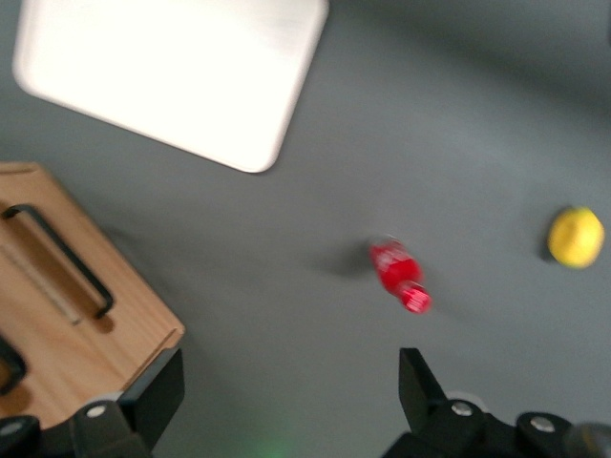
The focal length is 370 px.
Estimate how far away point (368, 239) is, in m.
0.570
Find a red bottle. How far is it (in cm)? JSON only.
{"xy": [399, 272], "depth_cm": 43.8}
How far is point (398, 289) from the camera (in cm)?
41.7
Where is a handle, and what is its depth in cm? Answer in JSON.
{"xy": [13, 210], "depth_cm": 43.8}
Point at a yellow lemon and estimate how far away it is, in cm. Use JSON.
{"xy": [576, 238], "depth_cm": 51.6}
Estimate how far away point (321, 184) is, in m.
0.552
